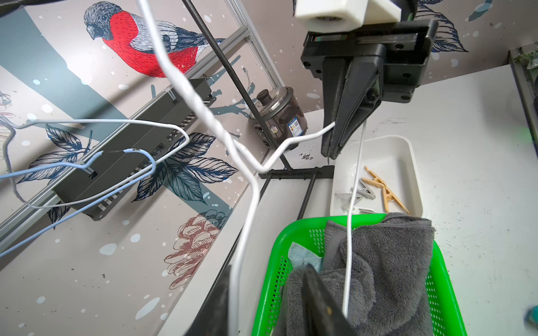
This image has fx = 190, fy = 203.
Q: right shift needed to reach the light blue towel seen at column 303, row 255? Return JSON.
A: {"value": true}
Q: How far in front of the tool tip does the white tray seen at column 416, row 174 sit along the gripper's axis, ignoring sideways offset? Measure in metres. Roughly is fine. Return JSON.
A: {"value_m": 0.25}
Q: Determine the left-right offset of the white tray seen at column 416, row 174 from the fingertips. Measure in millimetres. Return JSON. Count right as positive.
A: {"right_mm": 285}
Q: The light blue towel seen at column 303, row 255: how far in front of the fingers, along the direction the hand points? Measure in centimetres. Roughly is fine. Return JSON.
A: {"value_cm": 21}
